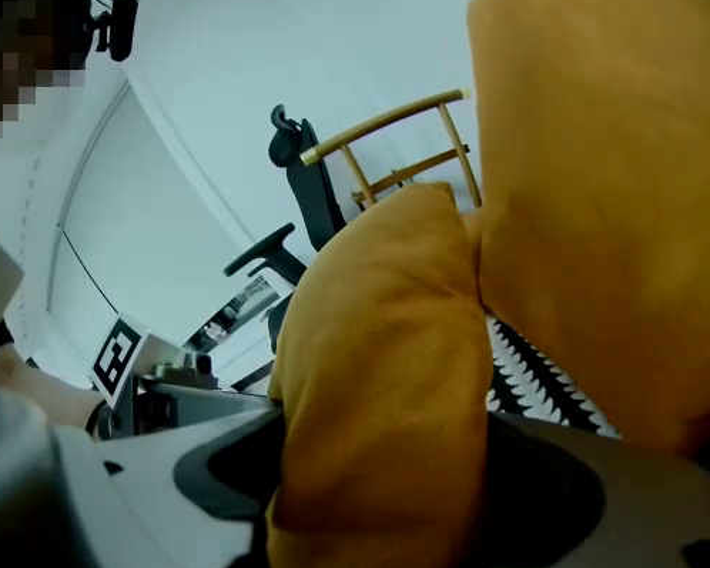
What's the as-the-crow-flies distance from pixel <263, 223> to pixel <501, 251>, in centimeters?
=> 118.6
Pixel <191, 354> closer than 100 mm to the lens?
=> no
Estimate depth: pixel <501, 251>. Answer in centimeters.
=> 24.9
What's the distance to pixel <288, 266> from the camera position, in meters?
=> 0.623
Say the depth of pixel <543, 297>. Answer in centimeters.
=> 18.2
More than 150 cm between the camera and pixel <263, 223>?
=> no
